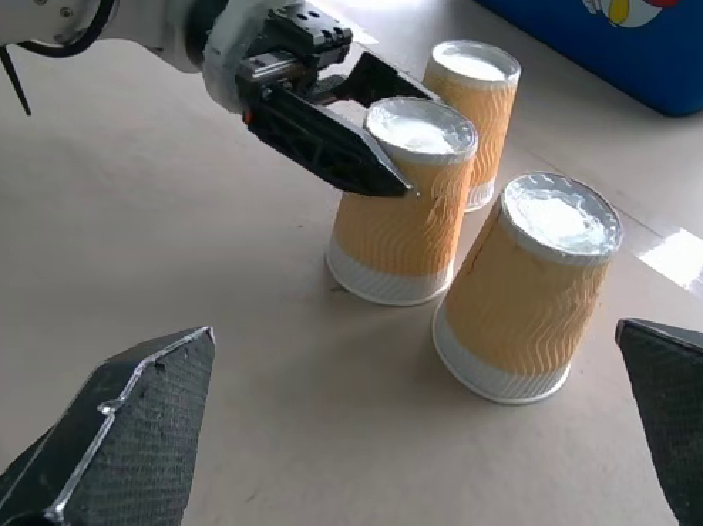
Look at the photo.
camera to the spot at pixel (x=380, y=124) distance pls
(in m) 0.25 m.
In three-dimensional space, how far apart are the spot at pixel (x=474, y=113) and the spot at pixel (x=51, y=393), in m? 0.25 m.
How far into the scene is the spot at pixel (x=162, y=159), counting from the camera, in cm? 36 cm.
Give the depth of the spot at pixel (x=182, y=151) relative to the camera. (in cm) 37 cm.
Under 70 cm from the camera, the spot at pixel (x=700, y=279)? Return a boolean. True
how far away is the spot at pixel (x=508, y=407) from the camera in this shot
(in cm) 25 cm.
